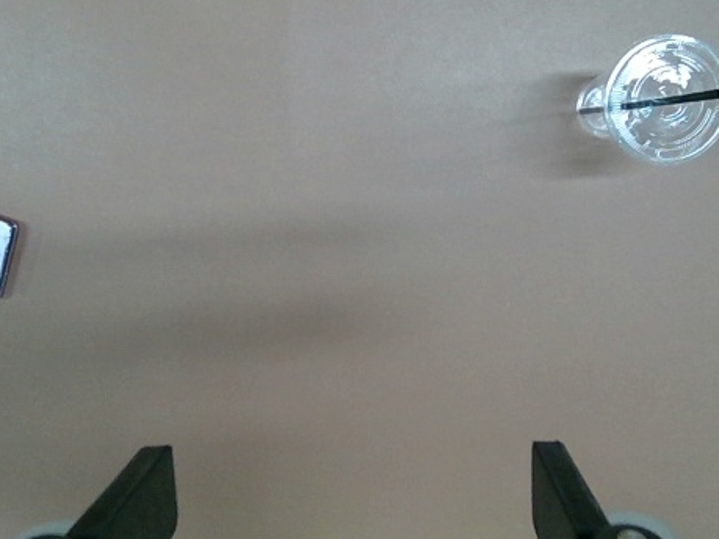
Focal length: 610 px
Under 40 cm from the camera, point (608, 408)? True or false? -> False.
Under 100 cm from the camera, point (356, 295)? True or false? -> True.
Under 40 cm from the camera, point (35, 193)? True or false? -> False.
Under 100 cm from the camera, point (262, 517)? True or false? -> True.
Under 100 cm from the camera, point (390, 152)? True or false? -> True.
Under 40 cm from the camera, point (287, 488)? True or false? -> False.
